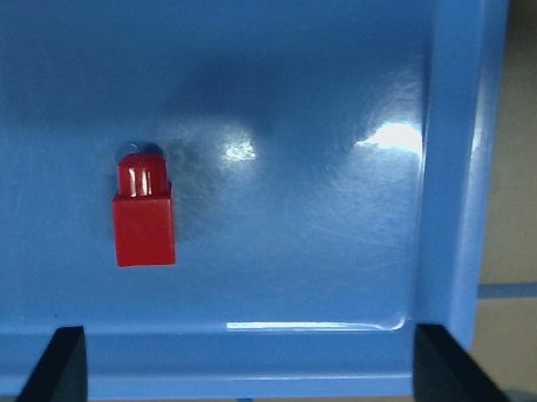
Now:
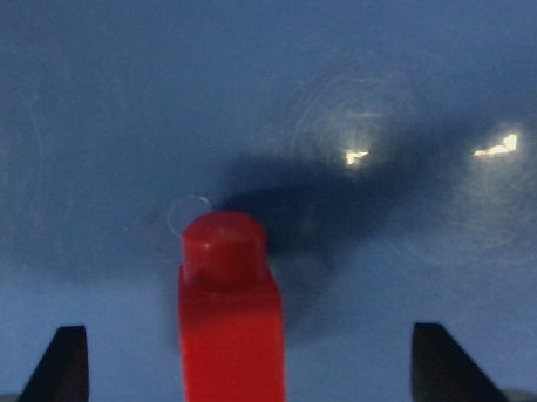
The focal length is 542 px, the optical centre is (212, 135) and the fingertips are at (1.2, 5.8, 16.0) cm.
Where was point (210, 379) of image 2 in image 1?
[131, 244]
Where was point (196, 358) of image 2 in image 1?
[123, 231]
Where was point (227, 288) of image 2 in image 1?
[142, 194]
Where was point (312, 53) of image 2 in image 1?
[200, 55]
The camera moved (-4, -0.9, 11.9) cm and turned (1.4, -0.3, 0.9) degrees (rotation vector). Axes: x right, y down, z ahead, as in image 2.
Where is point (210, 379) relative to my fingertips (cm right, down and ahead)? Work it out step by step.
Same point in image 1: (131, 244)
Lens distortion: small
Corrected for the turn = (131, 244) rotated by (-1.4, 0.3, -0.9) degrees = (135, 259)
Disparity in y = 259 − 379 = -120 px
Pixels from centre = 259 − 135 = 124 px
Depth = (focal length × move down − pixels from centre × move ahead) / disparity = (542 × (-0.9) − 124 × 11.9) / (-120) = (-487.8 − 1475.6) / (-120) = -1963.4 / (-120) = 16.4 cm
Right of the camera = (x − centre x) × depth / focal length = (210 − 212) × 16.4 / 542 = -0.1 cm
Down from the camera = (y − centre y) × depth / focal length = (379 − 135) × 16.4 / 542 = 7.4 cm
Offset = (right, down, depth) − fingertips = (-0.1, 7.4, 16.4) − (1.2, 5.8, 16.0) = (-1.3, 1.6, 0.4) cm
Between the fingers? maybe
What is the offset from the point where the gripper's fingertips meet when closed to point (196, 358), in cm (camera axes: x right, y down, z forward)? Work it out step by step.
Same point in image 1: (123, 231)
Lens distortion: small
Corrected for the turn = (123, 231) rotated by (-1.4, 0.3, -0.9) degrees = (127, 246)
Disparity in y = 246 − 358 = -112 px
Pixels from centre = 246 − 135 = 111 px
Depth = (focal length × move down − pixels from centre × move ahead) / disparity = (542 × (-0.9) − 111 × 11.9) / (-112) = (-487.8 − 1320.9) / (-112) = -1808.7 / (-112) = 16.1 cm
Right of the camera = (x − centre x) × depth / focal length = (196 − 212) × 16.1 / 542 = -0.5 cm
Down from the camera = (y − centre y) × depth / focal length = (358 − 135) × 16.1 / 542 = 6.6 cm
Offset = (right, down, depth) − fingertips = (-0.5, 6.6, 16.1) − (1.2, 5.8, 16.0) = (-1.7, 0.8, 0.1) cm
Between the fingers? yes
